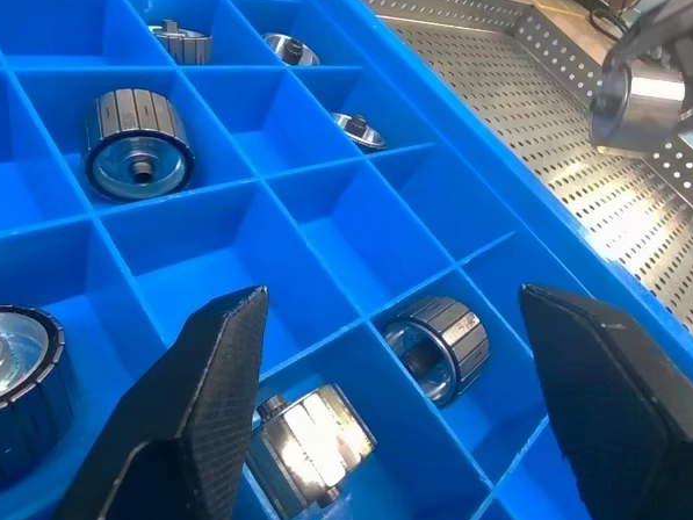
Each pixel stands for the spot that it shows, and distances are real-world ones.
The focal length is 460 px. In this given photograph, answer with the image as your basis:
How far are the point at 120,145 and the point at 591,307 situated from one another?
0.441 feet

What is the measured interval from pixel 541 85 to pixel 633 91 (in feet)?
1.292

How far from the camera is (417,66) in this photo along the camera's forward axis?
0.709ft

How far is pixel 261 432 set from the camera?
11.0 centimetres

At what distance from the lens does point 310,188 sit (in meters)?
0.172

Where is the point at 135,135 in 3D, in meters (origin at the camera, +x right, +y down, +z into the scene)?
(-0.064, -0.038, 0.138)

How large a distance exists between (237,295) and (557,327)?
0.213 ft

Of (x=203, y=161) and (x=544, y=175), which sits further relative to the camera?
(x=544, y=175)

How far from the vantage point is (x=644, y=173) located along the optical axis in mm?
503

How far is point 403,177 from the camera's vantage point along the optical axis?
21.8 cm

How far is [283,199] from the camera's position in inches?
6.51

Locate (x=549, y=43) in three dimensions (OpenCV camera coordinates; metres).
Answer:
(0.254, -0.271, 0.566)

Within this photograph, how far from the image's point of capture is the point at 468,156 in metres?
0.205

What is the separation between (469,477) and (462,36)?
49.2cm

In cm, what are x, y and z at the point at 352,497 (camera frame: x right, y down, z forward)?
(0.2, 7.0, 13.4)

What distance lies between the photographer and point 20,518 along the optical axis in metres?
0.082

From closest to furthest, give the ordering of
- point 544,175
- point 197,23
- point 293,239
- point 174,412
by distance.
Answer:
1. point 174,412
2. point 293,239
3. point 197,23
4. point 544,175

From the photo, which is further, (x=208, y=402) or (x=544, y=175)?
(x=544, y=175)

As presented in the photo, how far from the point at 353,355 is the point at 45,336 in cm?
7.9

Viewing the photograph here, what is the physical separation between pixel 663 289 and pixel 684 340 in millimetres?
220

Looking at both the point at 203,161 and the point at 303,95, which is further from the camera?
the point at 303,95

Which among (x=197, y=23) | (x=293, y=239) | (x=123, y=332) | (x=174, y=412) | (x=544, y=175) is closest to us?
(x=174, y=412)

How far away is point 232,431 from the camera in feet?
0.257
